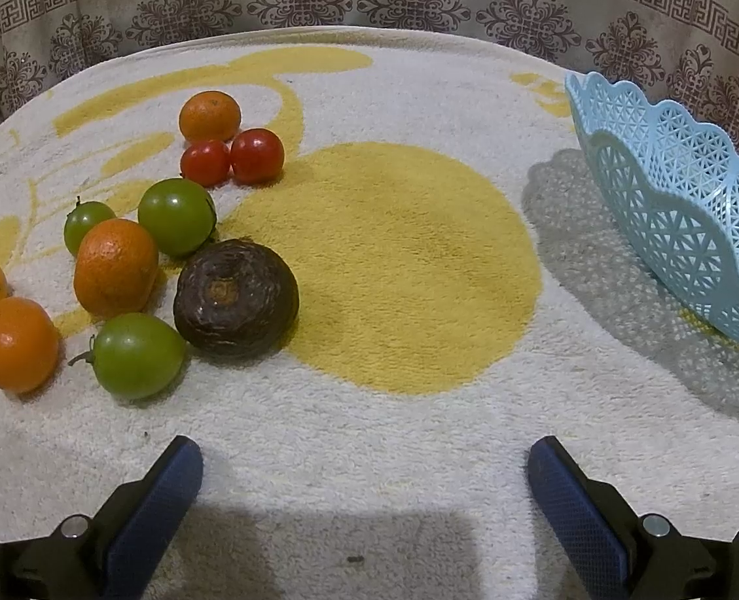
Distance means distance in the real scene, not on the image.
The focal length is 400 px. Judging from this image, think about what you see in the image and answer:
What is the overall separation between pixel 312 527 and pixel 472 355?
0.07 meters

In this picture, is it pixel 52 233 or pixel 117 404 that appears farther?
pixel 52 233

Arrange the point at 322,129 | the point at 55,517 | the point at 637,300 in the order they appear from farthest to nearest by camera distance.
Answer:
1. the point at 322,129
2. the point at 637,300
3. the point at 55,517

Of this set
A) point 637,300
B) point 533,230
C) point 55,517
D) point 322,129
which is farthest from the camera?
point 322,129

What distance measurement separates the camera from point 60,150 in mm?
238

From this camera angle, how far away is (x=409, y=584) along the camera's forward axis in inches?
3.35

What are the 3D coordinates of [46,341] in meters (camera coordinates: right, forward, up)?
(-0.120, 0.113, -0.013)

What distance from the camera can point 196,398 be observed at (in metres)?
0.12

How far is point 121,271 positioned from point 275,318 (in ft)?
0.20

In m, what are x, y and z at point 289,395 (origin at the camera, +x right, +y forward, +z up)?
(-0.025, 0.122, -0.030)

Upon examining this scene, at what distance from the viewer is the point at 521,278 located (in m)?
0.15

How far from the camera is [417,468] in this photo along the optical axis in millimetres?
107

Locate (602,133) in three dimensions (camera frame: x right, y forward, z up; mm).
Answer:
(83, 117, 61)

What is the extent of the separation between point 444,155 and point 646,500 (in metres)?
0.20

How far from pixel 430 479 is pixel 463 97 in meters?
0.28

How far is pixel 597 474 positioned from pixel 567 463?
2.6cm

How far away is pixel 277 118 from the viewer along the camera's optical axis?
0.25 m

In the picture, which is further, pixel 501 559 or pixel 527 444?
pixel 527 444

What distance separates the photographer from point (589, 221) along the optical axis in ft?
0.59

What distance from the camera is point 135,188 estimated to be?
7.94 inches

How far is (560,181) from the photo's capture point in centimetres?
20.5

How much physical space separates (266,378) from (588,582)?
0.11 metres

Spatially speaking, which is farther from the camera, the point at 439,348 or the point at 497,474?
the point at 439,348
